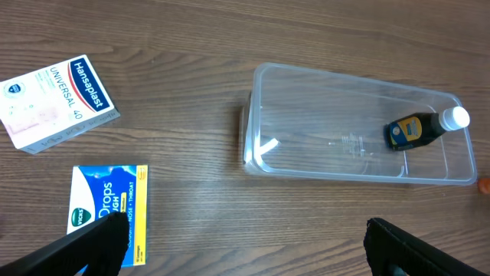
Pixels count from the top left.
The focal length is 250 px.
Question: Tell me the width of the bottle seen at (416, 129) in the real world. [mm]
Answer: about 44 mm

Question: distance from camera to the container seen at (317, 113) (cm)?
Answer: about 41.2 cm

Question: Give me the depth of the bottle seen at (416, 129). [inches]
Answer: about 14.7 in

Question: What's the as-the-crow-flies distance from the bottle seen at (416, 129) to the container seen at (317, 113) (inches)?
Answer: about 5.8 in

